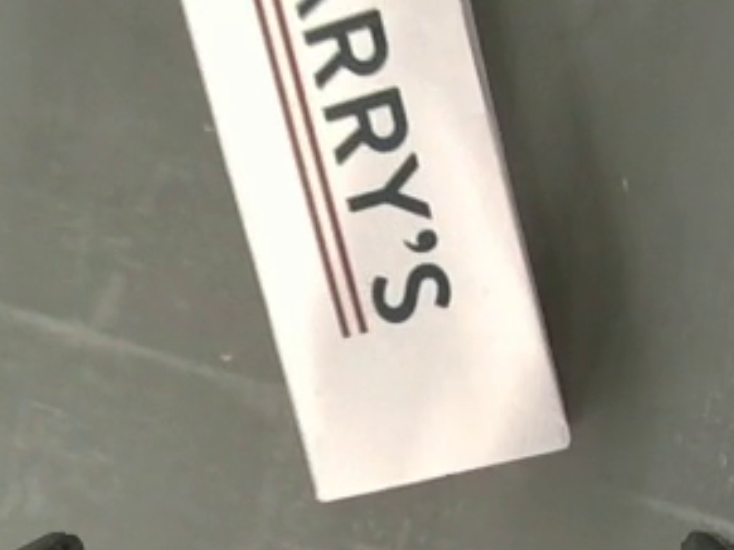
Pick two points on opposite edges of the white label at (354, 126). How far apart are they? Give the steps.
Real size ≈ 5.6 cm
Endpoints: (225, 157), (485, 96)
Apparent size = √((485 - 225)² + (157 - 96)²) = 267 px
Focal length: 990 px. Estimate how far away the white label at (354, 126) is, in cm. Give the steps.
Depth = focal length × real size / apparent size = 990 × 5.6 / 267 = 20.8 cm
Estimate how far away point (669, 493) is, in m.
0.239
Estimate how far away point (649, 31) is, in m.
0.220
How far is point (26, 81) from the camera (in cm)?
24.6
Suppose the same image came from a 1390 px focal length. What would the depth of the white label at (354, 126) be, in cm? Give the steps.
Depth = focal length × real size / apparent size = 1390 × 5.6 / 267 = 29.2 cm
